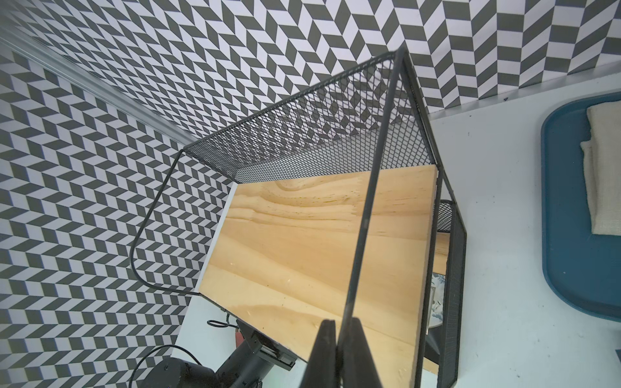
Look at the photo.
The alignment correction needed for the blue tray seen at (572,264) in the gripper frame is 25 cm to the right and 7 cm down.
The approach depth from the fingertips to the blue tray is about 11 cm.
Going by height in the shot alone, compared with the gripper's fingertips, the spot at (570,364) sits lower.
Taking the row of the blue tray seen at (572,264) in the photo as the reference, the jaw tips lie below it.
